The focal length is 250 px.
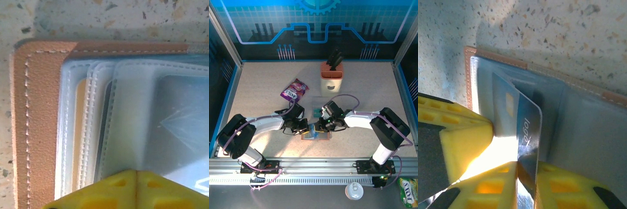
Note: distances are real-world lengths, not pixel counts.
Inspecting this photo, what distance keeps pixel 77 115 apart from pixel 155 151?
3.4 cm

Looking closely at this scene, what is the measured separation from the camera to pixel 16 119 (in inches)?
2.72

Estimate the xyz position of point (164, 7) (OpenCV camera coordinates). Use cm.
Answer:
(2.0, -3.2, 7.7)

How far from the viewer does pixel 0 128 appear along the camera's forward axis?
74 mm

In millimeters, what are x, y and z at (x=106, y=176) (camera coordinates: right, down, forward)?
(1, 25, 86)

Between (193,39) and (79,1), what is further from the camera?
(193,39)

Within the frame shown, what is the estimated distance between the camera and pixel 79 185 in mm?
85

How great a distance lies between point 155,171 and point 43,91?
2.11 inches

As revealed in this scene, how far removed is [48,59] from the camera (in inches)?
2.54

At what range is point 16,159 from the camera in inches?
2.94

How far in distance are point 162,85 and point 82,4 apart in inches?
1.35

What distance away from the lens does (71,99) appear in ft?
0.229

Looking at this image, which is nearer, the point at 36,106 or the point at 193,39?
the point at 36,106

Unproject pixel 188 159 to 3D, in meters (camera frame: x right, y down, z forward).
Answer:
(0.033, 0.021, 0.093)

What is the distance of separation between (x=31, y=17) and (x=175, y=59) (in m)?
0.044

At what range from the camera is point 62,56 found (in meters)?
0.065

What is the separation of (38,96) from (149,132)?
39 mm

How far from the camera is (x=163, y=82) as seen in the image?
0.077m

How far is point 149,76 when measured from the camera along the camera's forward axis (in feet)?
0.243
